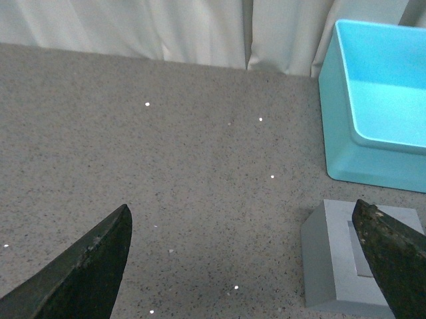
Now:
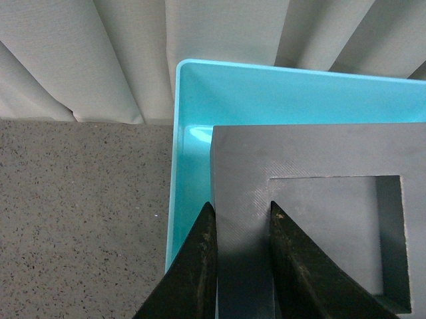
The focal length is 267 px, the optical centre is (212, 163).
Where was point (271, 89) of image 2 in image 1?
[392, 44]
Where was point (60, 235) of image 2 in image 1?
[247, 123]
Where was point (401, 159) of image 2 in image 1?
out of view
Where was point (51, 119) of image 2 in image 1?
[233, 66]
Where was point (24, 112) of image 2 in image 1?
[219, 60]
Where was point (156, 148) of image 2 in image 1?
[301, 87]
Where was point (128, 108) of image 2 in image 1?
[287, 59]
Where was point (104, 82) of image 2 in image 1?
[287, 33]
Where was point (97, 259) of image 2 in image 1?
[271, 138]
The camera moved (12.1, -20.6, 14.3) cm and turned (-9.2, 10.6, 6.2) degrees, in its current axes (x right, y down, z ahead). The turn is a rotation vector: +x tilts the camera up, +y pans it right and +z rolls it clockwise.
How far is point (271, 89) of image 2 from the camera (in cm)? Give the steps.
Match in image 1: (392, 44)
Lens distortion: small
Without the rotation = (392, 44) rotated by (9.2, -10.6, -6.2) degrees = (324, -13)
Parallax in y = -13 - 89 = -102 px
Pixels from centre = -13 - 163 = -176 px
Depth = (focal length * move down - pixels from centre * move ahead) / parallax = (267 * (-20.6) - (-176) * 14.3) / (-102) = (-5500.2 - (-2516.8)) / (-102) = -2983.4 / (-102) = 29.2 cm
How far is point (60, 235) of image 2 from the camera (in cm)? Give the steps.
Match in image 1: (247, 123)
Lens distortion: small
Without the rotation = (247, 123) rotated by (9.2, -10.6, -6.2) degrees = (191, 77)
Parallax in y = 77 - 235 = -158 px
Pixels from centre = 77 - 163 = -86 px
Depth = (focal length * move down - pixels from centre * move ahead) / parallax = (267 * (-20.6) - (-86) * 14.3) / (-158) = (-5500.2 - (-1229.8)) / (-158) = -4270.4 / (-158) = 27.0 cm
